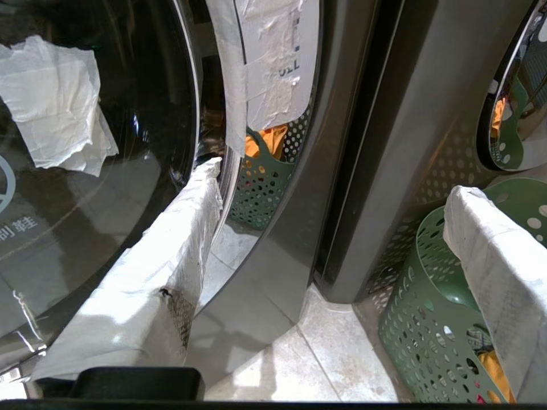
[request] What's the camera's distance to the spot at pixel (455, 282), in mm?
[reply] 645 millimetres.
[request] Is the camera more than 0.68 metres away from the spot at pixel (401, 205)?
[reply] No.
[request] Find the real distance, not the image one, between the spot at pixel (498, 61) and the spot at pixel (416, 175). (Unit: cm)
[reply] My estimate is 13.2 centimetres.
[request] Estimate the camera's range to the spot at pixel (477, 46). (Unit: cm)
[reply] It's 25.9 centimetres away.
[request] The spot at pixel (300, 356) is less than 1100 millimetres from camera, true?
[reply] Yes.
